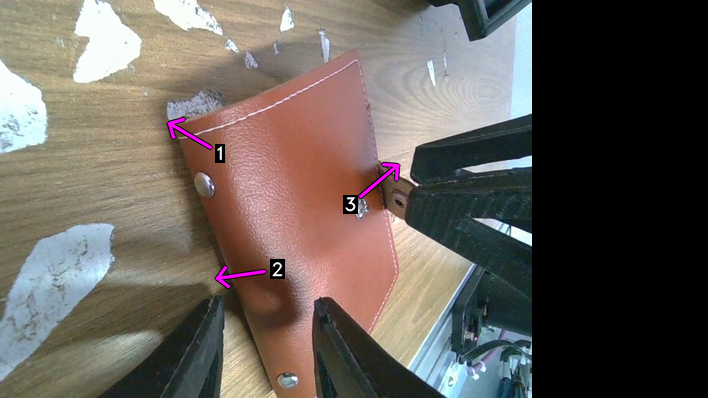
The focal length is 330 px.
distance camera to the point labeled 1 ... 8.3 centimetres
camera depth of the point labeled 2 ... 9.9 centimetres
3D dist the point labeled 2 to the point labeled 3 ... 14.1 centimetres
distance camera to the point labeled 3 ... 19.4 centimetres
